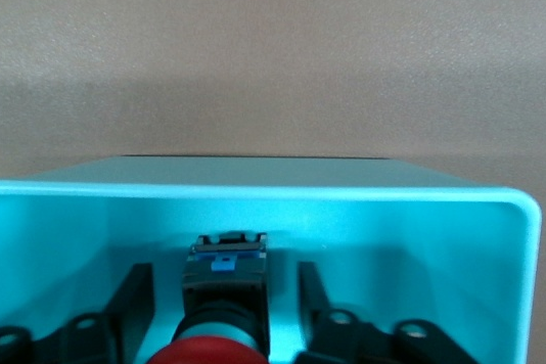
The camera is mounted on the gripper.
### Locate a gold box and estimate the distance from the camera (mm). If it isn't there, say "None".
None

### How far would the fingers have to move in a straight line to touch the red button (mm)? If it isn't there, say "None".
It measures 56 millimetres.

### Locate the cyan box with one point. If it isn't there, say "None".
(247, 194)

